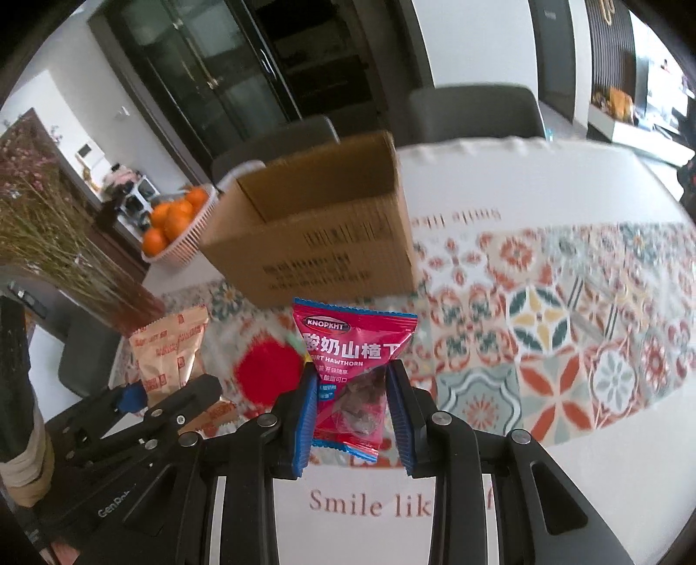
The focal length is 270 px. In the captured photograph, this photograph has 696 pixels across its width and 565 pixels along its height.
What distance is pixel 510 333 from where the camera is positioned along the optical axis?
0.877 feet

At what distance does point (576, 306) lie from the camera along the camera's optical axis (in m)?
0.250

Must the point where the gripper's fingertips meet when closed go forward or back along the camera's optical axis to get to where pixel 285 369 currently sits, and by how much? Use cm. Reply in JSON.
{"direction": "forward", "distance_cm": 13.3}

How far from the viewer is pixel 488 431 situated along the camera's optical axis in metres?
0.223

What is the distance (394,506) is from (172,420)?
0.227 meters

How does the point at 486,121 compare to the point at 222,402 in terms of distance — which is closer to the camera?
the point at 222,402

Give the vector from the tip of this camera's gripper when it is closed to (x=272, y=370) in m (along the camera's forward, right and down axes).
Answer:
(0.129, -0.082, 0.036)

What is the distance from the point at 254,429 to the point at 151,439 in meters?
0.068

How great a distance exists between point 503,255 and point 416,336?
168 mm

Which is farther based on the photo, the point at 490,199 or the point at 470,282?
the point at 490,199

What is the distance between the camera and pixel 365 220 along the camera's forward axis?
0.228 meters

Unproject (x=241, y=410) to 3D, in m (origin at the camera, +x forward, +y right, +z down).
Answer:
(0.316, -0.148, 0.149)

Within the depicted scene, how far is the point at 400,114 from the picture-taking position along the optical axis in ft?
4.302

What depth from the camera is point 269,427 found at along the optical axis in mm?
72

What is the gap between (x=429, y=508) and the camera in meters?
0.199

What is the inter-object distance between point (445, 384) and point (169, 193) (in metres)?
2.035

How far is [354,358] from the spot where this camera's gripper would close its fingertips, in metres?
0.022

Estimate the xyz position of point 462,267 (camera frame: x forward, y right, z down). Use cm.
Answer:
(33.1, 14.5, -4.2)

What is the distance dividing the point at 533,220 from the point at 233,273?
437 millimetres

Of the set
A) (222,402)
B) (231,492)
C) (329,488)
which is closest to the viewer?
(231,492)

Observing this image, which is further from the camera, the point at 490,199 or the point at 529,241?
the point at 490,199

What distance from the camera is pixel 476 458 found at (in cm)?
5.5

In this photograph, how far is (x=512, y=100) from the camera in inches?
17.25

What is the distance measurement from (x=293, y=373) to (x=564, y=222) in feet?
1.462

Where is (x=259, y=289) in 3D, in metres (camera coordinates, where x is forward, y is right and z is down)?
(0.339, -0.122, -0.013)

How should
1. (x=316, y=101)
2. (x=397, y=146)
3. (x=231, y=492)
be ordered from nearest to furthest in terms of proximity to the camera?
(x=231, y=492), (x=397, y=146), (x=316, y=101)

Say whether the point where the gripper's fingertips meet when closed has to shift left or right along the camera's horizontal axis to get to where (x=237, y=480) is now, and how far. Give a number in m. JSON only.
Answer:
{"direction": "left", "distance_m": 0.029}
